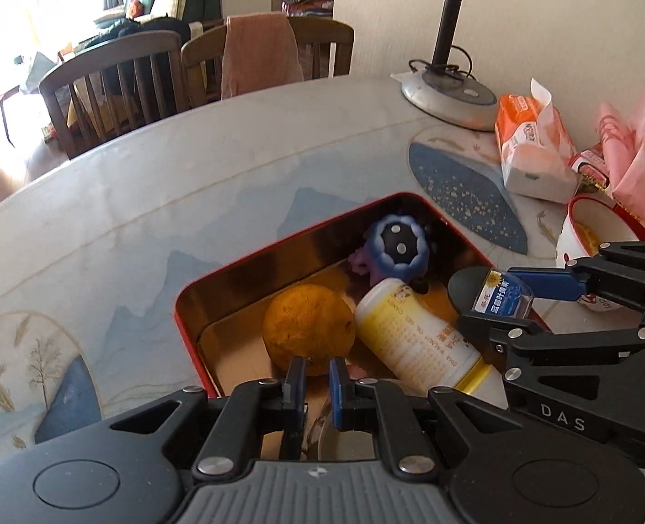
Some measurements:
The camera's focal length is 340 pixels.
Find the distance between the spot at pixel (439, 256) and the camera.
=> 238 millimetres
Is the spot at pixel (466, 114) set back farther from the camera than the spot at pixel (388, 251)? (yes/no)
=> yes
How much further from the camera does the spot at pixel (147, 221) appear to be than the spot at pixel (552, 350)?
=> 184 millimetres
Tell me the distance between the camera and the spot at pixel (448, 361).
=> 169 millimetres
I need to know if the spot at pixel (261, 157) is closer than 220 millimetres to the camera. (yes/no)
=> no
